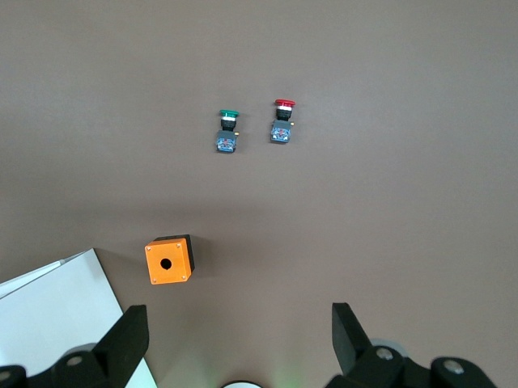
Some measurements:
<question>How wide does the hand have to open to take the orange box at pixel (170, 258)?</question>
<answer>8.6 centimeters.</answer>
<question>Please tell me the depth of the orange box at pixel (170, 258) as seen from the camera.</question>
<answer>60.0 centimeters.</answer>
